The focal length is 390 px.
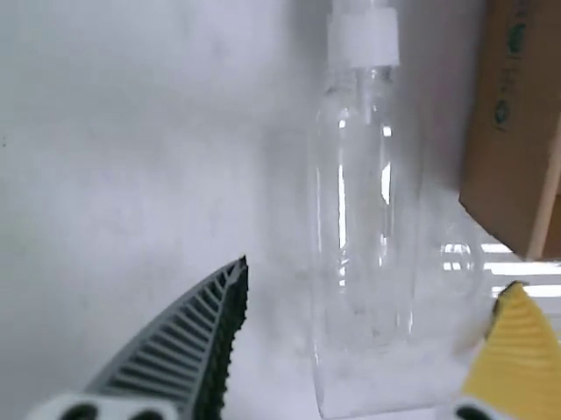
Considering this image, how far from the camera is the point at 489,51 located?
0.142m

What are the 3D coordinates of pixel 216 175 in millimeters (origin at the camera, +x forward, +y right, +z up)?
(167, -27, 15)

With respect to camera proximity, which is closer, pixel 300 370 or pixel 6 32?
pixel 6 32

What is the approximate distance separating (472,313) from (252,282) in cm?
10.6

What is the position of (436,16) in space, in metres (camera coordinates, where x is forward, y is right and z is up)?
(0.147, 0.057, 0.072)

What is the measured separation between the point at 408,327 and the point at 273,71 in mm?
135

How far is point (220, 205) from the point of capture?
172 millimetres

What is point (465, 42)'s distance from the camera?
150 millimetres

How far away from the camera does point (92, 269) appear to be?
0.182 metres

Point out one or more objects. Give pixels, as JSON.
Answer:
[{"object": "clear bottle", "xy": [364, 218]}]

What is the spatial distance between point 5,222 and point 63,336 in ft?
0.202

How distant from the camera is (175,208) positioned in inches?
6.78

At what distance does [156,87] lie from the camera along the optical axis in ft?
0.509

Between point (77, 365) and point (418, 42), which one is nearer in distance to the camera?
point (418, 42)

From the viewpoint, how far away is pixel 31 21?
0.147 meters

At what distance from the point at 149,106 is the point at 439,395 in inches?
7.89

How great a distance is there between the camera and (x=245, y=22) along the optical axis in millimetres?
147
